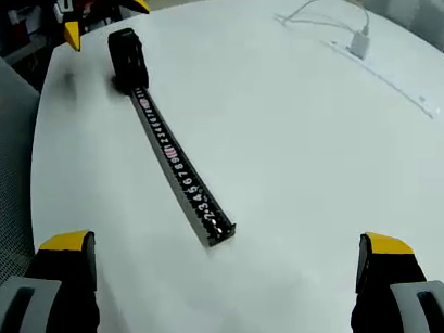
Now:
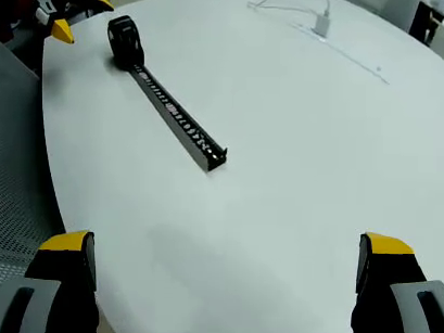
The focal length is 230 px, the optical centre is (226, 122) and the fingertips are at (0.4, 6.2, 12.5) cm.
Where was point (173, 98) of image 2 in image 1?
[170, 131]
